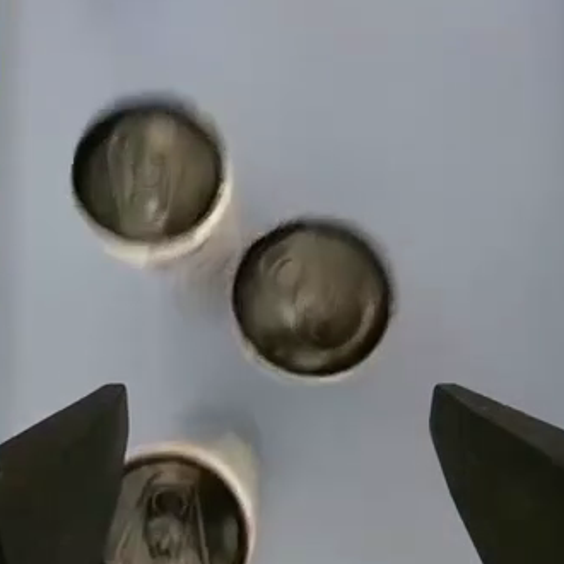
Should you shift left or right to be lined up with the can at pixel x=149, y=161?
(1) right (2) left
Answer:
(2) left
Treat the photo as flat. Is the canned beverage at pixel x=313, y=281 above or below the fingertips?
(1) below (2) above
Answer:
(2) above
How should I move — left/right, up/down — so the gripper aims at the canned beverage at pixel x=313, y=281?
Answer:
0.018 m right, 0.002 m up
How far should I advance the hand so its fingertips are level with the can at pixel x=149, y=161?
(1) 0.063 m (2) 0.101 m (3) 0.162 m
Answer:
(2) 0.101 m
